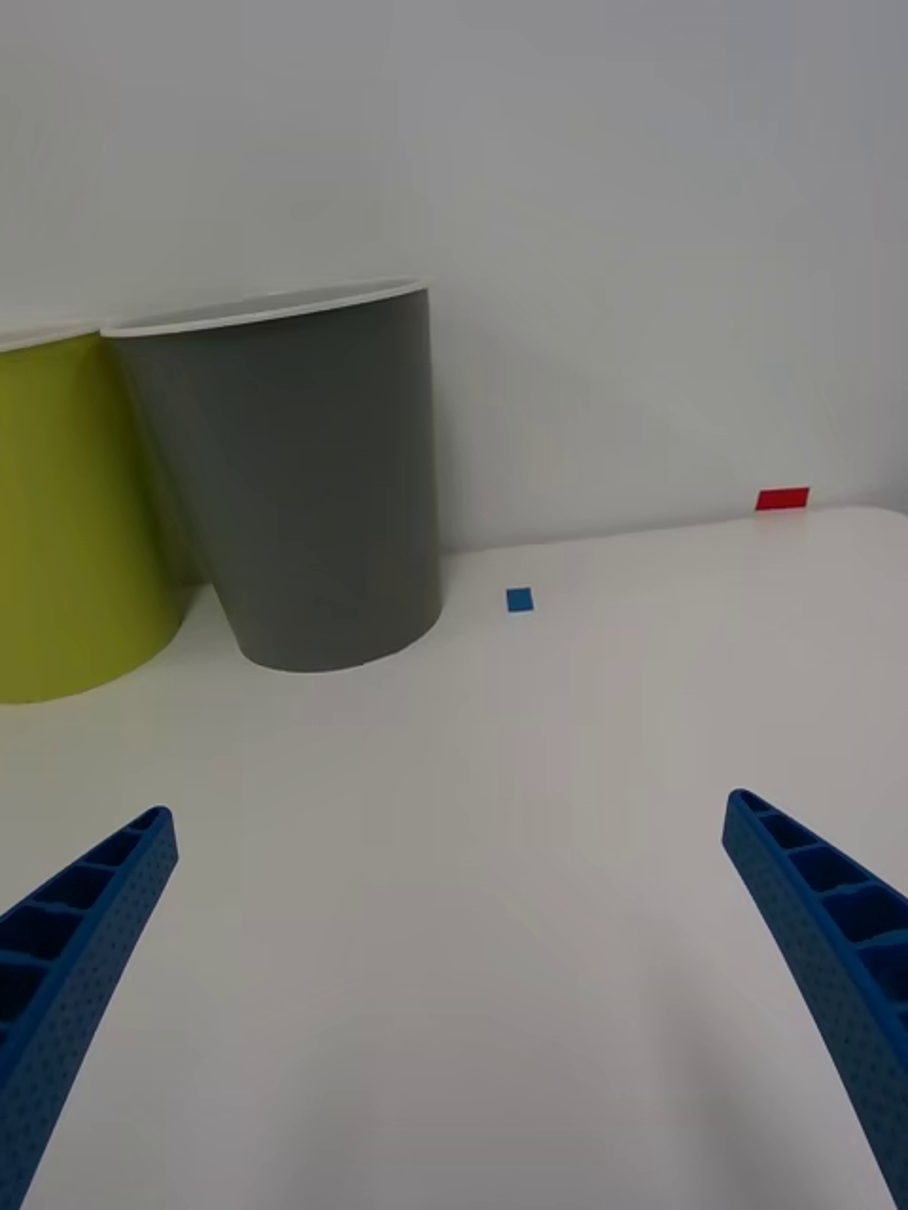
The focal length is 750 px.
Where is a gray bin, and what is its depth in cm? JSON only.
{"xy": [303, 464], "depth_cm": 42.5}
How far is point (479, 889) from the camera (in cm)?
32.4
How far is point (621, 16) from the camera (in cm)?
48.5
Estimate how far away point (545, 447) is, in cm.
62.1
